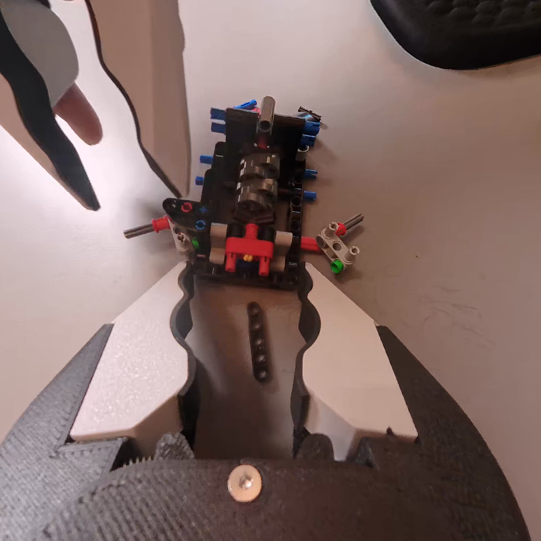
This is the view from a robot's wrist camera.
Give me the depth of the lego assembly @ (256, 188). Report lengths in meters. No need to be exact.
About 0.13 m
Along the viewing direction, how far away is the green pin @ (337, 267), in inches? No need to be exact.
About 6 in
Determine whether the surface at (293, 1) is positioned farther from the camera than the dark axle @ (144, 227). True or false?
True
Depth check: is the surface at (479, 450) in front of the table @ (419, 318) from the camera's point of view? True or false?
True
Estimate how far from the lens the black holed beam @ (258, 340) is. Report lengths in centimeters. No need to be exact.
About 14 cm
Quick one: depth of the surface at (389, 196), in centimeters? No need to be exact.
About 19 cm
